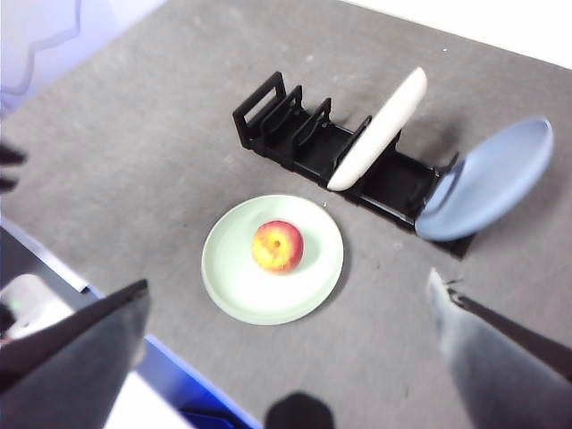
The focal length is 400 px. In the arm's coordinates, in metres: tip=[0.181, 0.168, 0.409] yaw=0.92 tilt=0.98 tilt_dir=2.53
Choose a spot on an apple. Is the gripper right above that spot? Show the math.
Apple: pixel (278, 246)
Going straight down, the gripper lands: below the picture
Error right in the picture ~ -0.036 m
Error up in the picture ~ 0.212 m
Picture right, in the arm's axes = (cos(yaw), sin(yaw)) = (cos(0.92), sin(0.92)) = (0.606, 0.796)
Picture up, in the arm's axes = (-sin(yaw), cos(yaw)) = (-0.796, 0.606)
Move = error right * picture right + error up * picture up = -0.036 * (0.606, 0.796) + 0.212 * (-0.796, 0.606) = (-0.191, 0.100) m
Target = tip + move = (0.181, 0.168) + (-0.191, 0.100) = (-0.010, 0.268) m
Distance to move = sqrt((-0.191)**2 + 0.100**2) = 0.216 m
Lined up (within 0.02 m)? 0.216 >= 0.02, so no
